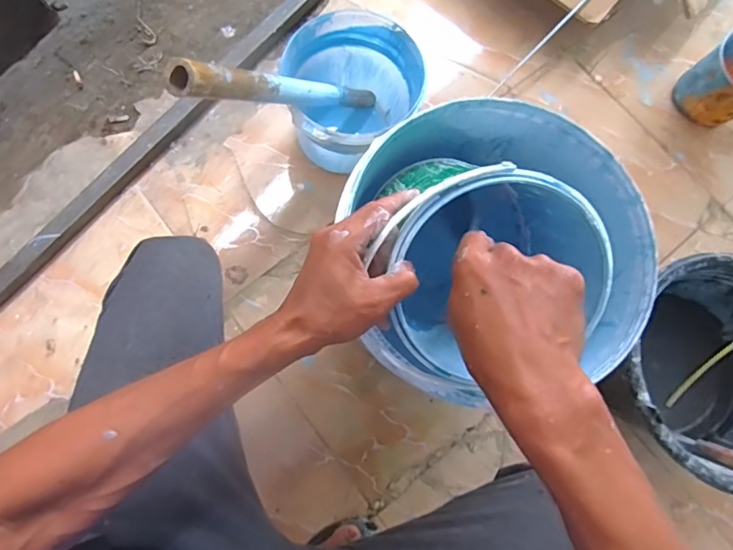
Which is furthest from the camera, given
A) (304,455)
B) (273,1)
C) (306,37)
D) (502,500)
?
(273,1)

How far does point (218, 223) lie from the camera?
812 millimetres

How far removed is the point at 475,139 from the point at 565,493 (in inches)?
16.16

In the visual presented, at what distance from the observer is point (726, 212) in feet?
3.06

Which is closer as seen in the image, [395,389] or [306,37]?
[306,37]

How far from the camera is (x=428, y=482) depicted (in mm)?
794

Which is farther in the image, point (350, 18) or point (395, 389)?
point (395, 389)

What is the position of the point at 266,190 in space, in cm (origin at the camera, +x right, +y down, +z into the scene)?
(-18.0, -15.0, 82.8)

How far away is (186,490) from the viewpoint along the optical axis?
490 millimetres

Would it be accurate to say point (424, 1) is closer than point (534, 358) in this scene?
No

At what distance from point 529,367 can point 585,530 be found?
84 mm

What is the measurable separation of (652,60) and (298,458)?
0.98 meters

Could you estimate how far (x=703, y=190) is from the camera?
93.4 cm

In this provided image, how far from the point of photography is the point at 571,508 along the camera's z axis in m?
0.28

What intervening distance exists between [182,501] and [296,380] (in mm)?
310

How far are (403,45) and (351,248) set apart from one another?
48.6 centimetres

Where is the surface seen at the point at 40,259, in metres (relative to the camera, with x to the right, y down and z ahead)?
(-0.541, -0.025, 0.740)

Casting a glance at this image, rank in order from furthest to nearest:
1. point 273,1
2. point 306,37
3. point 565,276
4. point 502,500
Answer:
point 273,1 → point 306,37 → point 502,500 → point 565,276

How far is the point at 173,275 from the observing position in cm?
52.1

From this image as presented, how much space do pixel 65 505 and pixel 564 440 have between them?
0.32m

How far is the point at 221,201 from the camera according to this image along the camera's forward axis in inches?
32.13

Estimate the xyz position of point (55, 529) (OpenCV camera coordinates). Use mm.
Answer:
(-212, 171, 320)

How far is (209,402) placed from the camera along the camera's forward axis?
35.1 cm
